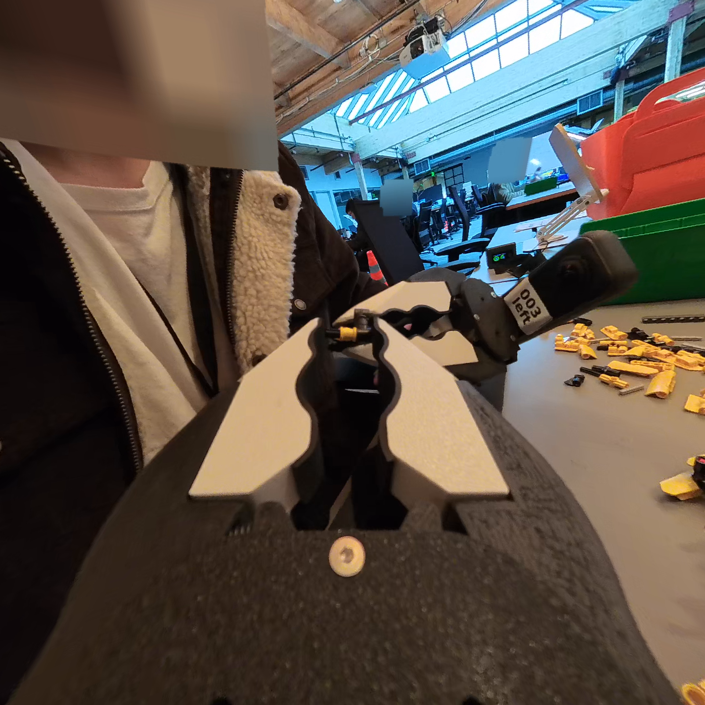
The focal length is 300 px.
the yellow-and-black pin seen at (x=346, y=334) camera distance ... 15 cm.
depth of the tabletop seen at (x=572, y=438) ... 26 cm.
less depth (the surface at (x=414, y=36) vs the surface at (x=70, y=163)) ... The surface at (x=70, y=163).
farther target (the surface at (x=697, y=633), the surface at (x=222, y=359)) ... The surface at (x=222, y=359).
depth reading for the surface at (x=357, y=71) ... 423 cm.
